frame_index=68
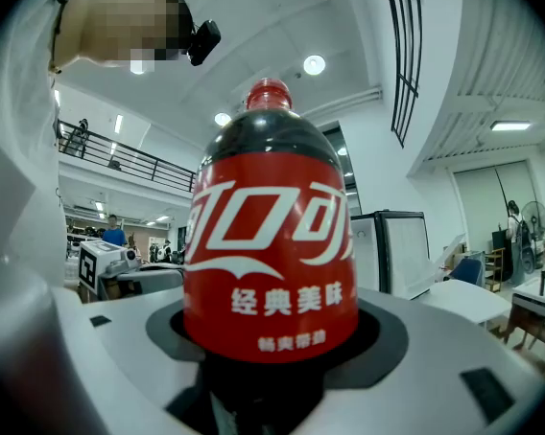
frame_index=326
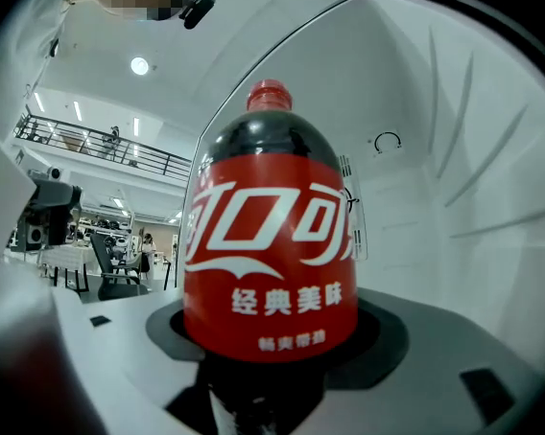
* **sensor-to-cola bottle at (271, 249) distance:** 5 cm
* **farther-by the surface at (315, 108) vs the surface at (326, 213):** 14 cm
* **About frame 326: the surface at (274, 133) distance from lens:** 6 cm
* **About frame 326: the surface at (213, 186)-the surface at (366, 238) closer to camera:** the surface at (213, 186)
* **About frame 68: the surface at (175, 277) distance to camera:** 19 cm
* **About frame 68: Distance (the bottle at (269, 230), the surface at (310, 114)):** 472 cm
